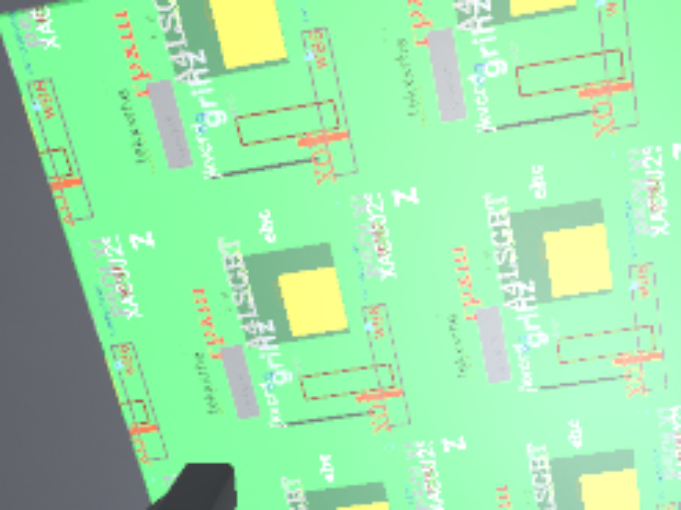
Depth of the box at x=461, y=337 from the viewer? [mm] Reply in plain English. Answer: Estimated at 177 mm.
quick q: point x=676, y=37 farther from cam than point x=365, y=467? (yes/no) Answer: No.
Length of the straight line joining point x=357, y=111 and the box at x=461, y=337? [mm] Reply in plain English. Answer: About 48 mm.
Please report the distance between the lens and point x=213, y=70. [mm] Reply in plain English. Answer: It's 172 mm away.
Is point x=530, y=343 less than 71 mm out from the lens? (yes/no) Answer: No.
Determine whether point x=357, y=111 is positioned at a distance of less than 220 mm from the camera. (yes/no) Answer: Yes.
